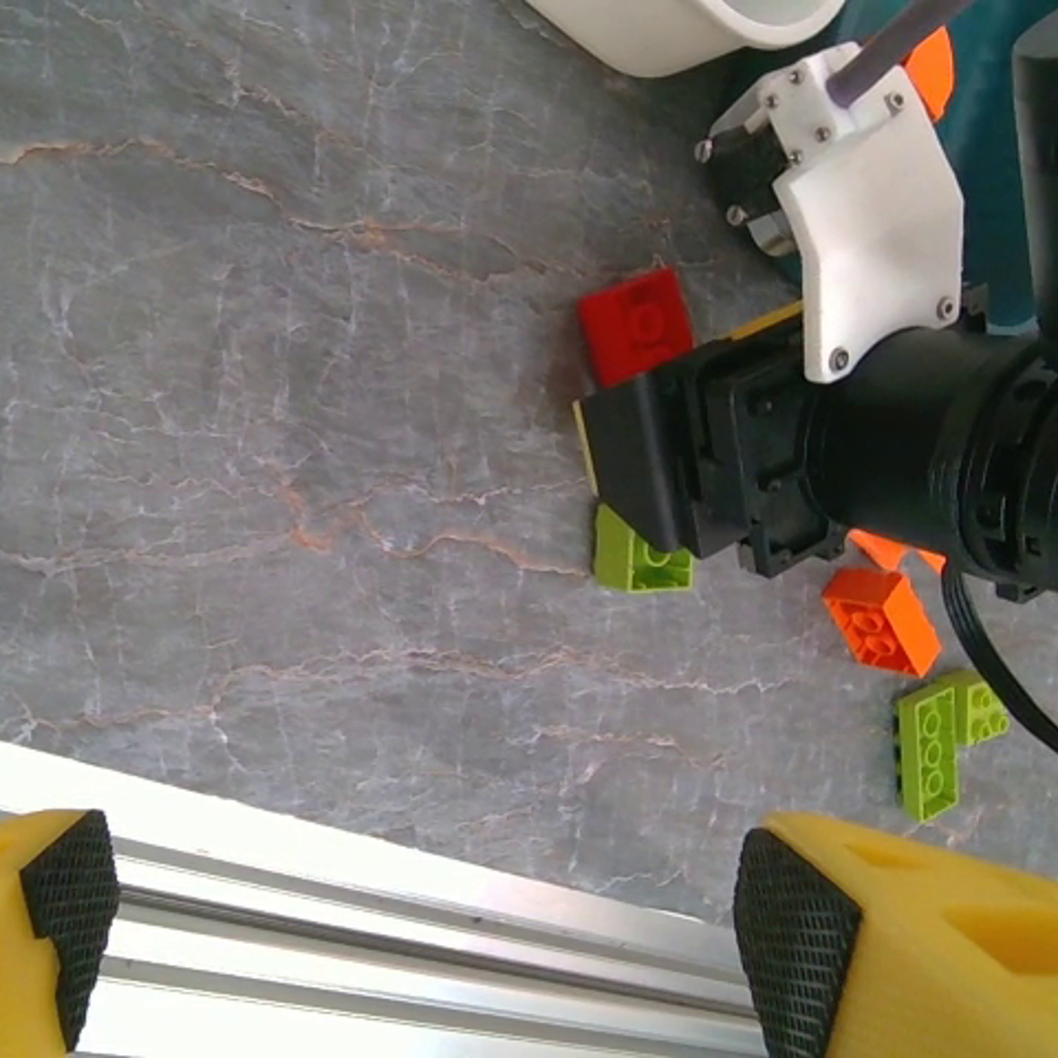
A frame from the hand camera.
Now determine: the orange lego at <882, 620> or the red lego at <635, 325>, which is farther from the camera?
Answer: The orange lego.
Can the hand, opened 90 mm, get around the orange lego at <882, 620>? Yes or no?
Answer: Yes.
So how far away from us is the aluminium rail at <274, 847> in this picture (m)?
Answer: ~0.28 m.
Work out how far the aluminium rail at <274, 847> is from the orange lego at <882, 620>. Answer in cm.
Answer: ~28 cm.
